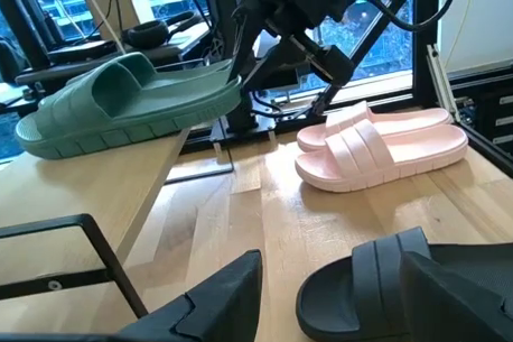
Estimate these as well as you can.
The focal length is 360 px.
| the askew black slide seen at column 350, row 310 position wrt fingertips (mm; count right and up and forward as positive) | (32, -134, 165) |
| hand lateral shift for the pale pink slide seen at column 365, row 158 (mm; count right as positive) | 77 |
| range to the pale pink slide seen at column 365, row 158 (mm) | 493 |
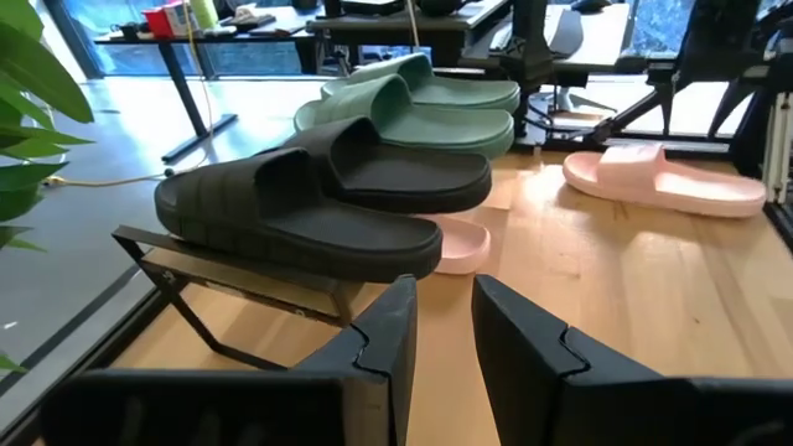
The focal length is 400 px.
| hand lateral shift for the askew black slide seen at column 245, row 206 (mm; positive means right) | -115 |
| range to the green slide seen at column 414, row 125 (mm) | 445 |
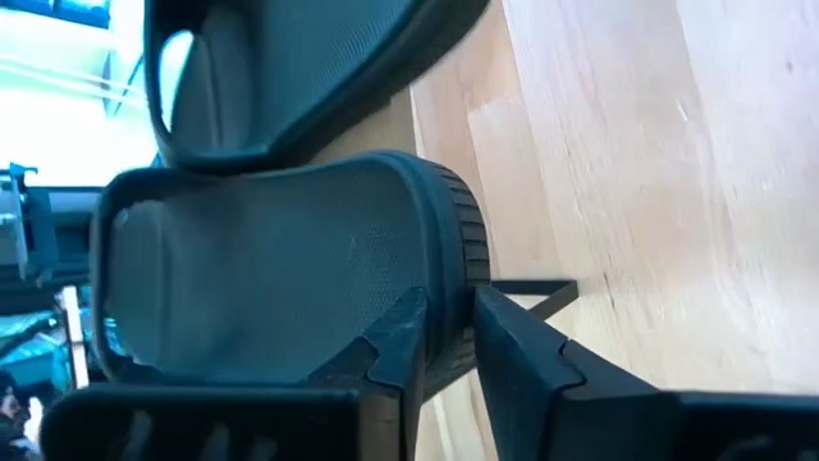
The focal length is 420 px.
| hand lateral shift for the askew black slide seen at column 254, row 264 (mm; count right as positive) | -77 |
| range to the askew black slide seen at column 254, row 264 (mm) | 172 |
